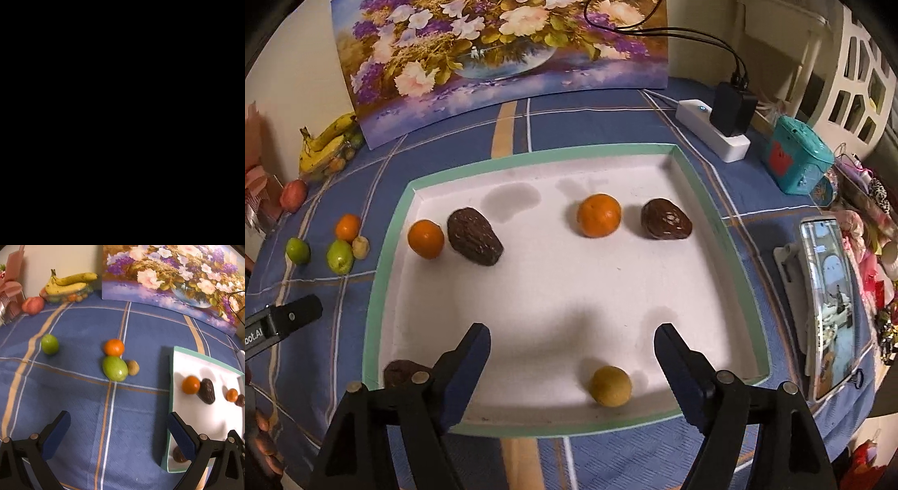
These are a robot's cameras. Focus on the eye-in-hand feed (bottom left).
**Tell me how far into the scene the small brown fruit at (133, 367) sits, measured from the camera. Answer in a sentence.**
Seen from the camera, the small brown fruit at (133, 367) lies at a depth of 201 millimetres.

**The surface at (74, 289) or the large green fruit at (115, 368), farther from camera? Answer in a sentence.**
From the camera's viewpoint, the farther of the surface at (74, 289) and the large green fruit at (115, 368) is the surface at (74, 289).

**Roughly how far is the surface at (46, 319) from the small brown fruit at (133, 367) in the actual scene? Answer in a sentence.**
Measured in 3D, the distance from the surface at (46, 319) to the small brown fruit at (133, 367) is 321 millimetres.

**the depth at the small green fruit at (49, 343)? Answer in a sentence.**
From where the picture was taken, the small green fruit at (49, 343) is about 195 millimetres away.

